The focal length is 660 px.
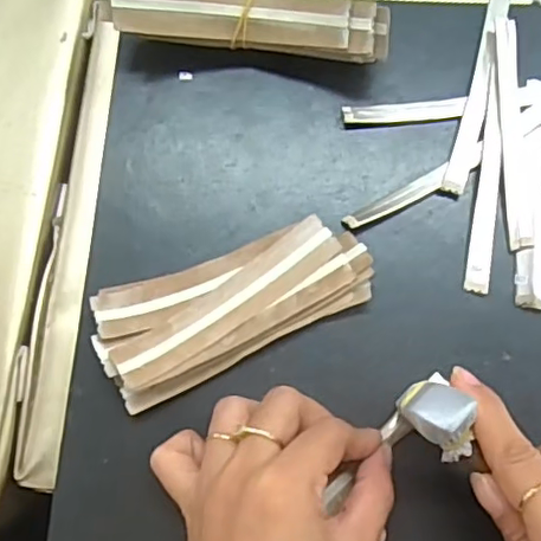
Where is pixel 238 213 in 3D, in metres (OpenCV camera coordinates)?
(-0.017, -0.030, 0.347)

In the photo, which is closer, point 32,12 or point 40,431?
point 40,431

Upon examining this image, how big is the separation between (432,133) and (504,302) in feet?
0.316

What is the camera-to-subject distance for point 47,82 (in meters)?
0.390

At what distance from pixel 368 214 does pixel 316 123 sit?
0.058 metres

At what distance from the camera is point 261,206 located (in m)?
0.347

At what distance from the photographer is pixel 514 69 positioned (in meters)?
0.345

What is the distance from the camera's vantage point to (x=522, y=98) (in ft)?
1.129

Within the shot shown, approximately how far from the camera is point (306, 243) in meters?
0.330

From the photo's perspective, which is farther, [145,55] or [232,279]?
[145,55]

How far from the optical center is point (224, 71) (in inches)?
14.37

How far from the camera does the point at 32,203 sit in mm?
376

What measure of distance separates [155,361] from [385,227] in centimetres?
13.4

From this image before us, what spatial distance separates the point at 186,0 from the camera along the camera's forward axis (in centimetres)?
33.6

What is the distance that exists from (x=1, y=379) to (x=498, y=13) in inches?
12.92

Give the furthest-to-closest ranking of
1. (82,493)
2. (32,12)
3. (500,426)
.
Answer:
1. (32,12)
2. (82,493)
3. (500,426)

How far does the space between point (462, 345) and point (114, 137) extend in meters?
0.212

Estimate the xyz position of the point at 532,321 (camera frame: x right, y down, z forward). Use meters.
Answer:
(0.131, 0.025, 0.327)

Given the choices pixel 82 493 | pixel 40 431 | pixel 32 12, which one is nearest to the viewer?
pixel 82 493

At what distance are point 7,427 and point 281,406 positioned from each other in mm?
155

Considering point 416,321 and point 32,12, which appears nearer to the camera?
point 416,321

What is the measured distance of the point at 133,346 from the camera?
31.8 centimetres

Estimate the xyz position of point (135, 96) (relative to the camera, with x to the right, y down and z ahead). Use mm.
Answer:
(-74, -95, 364)
